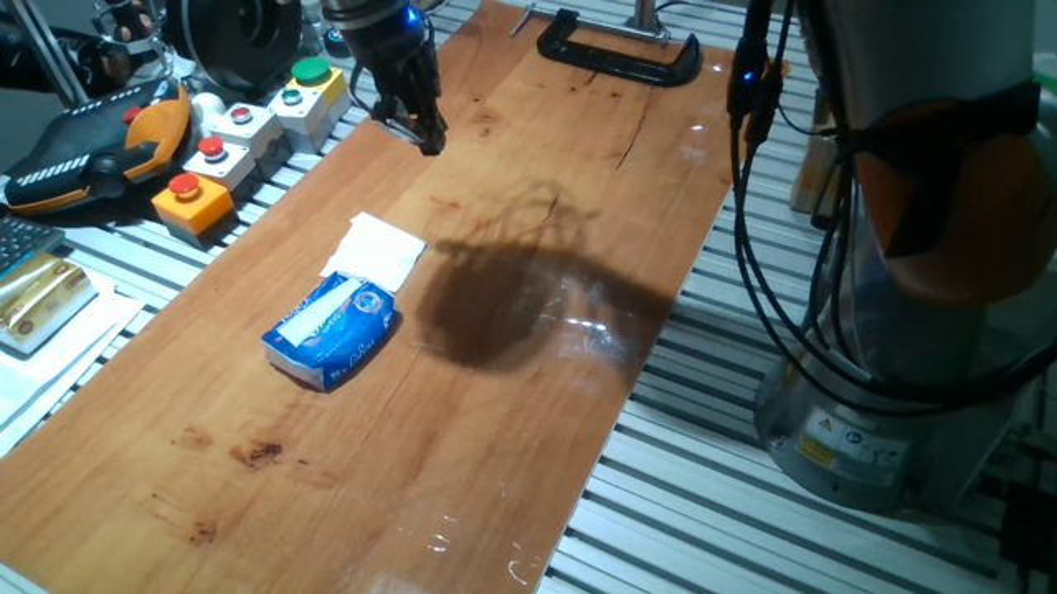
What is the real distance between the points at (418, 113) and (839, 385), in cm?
49.2
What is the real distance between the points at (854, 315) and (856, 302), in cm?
1.2
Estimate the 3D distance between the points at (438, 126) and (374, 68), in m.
0.117
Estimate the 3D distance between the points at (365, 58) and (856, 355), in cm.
53.0
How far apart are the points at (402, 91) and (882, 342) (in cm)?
51.0
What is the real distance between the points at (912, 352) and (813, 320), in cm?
9.1
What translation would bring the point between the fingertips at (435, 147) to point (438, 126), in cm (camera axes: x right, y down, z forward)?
0.6, -2.0, -1.6
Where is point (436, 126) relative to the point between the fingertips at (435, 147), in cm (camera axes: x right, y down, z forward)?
0.4, -2.0, -1.8
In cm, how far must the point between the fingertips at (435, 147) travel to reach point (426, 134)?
3.3
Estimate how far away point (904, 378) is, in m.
0.651
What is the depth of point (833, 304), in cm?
69.4
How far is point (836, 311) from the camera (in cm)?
68.9
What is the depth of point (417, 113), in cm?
79.3
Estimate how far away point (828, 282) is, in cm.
70.9
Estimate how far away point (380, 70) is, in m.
0.737
